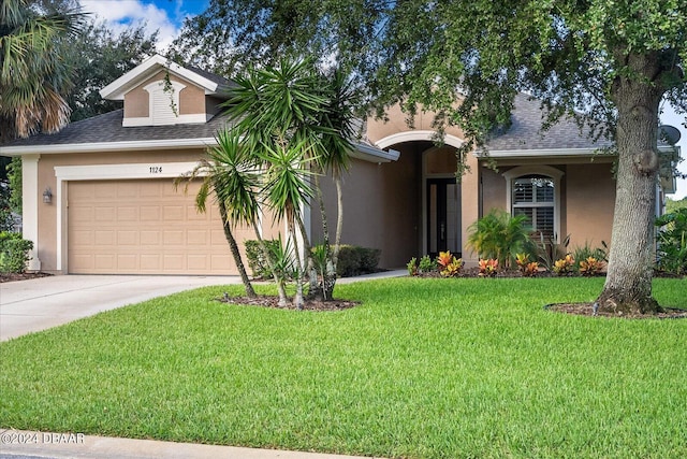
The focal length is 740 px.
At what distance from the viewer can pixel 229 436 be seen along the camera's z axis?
5520mm

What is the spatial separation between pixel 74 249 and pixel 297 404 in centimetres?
1311

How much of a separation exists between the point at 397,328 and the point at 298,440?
13.2 ft

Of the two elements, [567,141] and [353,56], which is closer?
[353,56]

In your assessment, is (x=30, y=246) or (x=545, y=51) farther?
(x=30, y=246)

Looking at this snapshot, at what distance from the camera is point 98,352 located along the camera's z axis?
8.40 meters

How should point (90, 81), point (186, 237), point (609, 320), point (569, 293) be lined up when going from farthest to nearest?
point (90, 81), point (186, 237), point (569, 293), point (609, 320)

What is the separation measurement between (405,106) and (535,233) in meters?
9.09

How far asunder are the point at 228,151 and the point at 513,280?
6.90 metres

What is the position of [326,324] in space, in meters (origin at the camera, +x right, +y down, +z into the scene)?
(-0.22, 1.25, 9.70)

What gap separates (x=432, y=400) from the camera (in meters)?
6.19

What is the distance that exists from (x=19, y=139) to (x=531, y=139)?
41.7 ft

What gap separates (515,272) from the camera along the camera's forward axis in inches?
647

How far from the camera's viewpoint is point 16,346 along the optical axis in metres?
8.91

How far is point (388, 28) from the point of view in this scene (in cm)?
1123

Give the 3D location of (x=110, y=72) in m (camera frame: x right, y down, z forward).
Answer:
(-9.53, -6.40, 30.03)

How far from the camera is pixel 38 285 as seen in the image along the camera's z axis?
49.8 ft

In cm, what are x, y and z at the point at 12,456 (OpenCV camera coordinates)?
(-245, 168, 544)

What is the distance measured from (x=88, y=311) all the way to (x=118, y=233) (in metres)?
6.13

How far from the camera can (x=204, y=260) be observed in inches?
667

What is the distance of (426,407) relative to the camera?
5.99 m

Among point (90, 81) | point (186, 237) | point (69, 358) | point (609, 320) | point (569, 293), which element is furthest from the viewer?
point (90, 81)

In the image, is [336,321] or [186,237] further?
[186,237]
